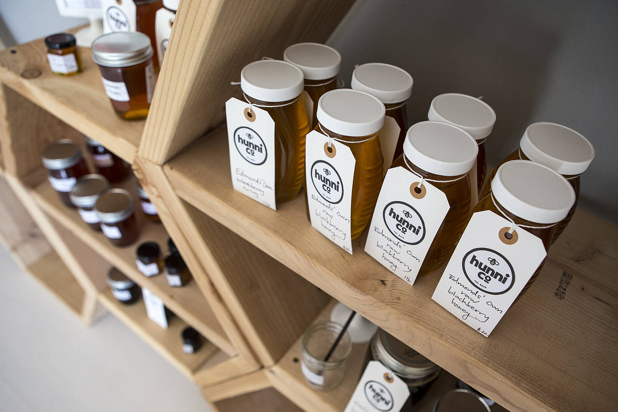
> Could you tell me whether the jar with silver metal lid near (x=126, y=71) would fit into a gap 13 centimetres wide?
yes
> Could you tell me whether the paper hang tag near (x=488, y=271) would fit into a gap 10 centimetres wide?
yes
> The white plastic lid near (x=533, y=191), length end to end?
6.0 centimetres
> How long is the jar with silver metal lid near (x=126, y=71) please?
10.5 centimetres
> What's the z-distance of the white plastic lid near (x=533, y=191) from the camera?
38.0 centimetres
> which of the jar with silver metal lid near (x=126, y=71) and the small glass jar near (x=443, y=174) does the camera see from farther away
the jar with silver metal lid
